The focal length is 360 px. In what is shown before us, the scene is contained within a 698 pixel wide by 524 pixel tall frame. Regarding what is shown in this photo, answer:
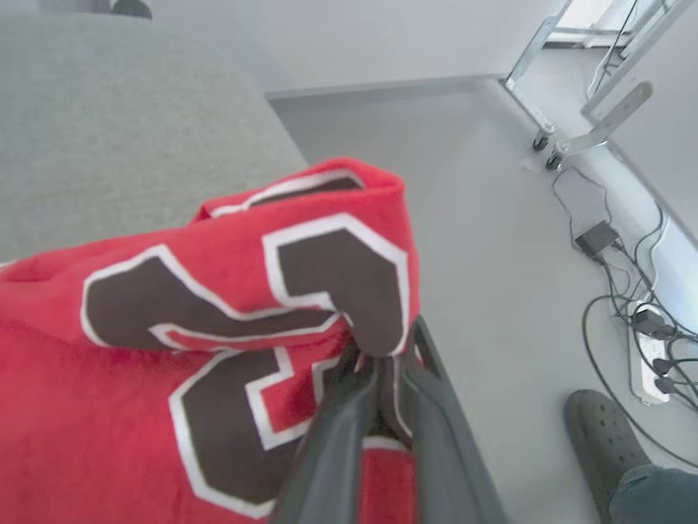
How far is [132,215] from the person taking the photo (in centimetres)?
23.0

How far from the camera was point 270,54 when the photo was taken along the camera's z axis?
1.979 feet

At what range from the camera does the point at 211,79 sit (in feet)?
1.089

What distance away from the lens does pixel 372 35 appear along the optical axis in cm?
66.0

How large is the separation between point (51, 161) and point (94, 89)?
0.084m

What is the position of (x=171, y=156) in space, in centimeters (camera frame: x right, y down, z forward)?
(-12.5, -7.5, 26.5)

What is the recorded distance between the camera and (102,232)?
0.218 metres

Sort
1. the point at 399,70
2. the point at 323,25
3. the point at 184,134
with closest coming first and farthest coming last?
1. the point at 184,134
2. the point at 323,25
3. the point at 399,70

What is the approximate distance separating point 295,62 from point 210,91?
377mm

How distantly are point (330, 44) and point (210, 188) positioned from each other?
0.512 meters

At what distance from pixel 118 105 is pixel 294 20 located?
40.3 centimetres

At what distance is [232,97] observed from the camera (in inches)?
12.80

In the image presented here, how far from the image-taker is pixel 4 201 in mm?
213

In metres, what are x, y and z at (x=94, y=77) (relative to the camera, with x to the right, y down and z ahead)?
(-0.199, -0.145, 0.292)

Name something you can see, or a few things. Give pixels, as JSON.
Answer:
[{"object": "garment", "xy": [11, 407]}]

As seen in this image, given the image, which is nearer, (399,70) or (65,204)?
(65,204)

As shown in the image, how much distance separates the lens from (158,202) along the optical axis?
0.786 ft

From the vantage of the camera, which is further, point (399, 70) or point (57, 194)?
point (399, 70)
